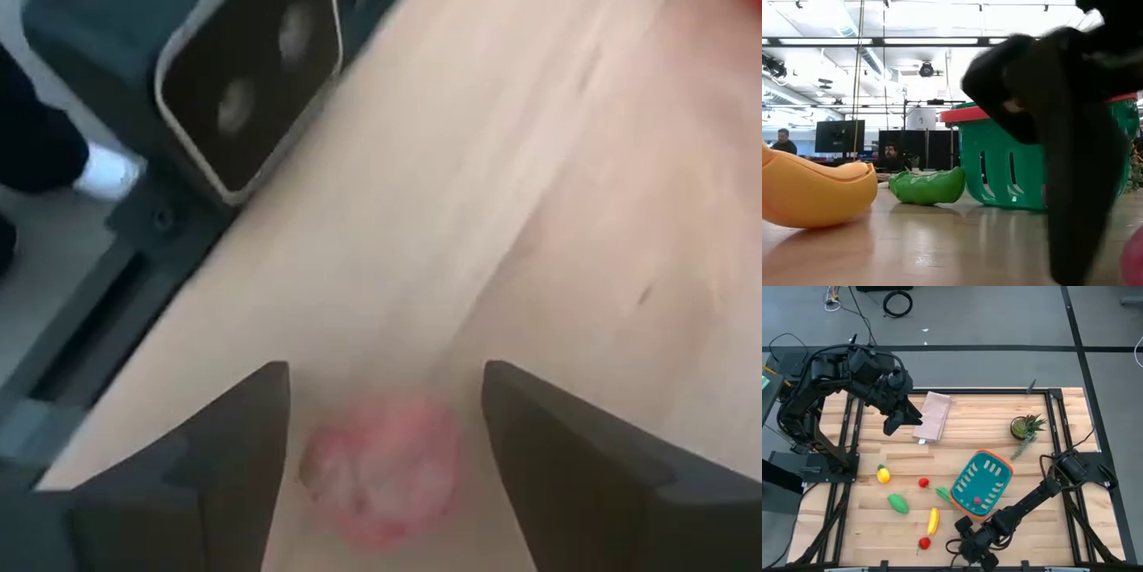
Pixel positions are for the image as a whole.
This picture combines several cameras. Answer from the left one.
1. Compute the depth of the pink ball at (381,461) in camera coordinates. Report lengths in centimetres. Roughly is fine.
11 centimetres
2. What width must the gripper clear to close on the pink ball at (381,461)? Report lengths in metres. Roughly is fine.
0.03 metres
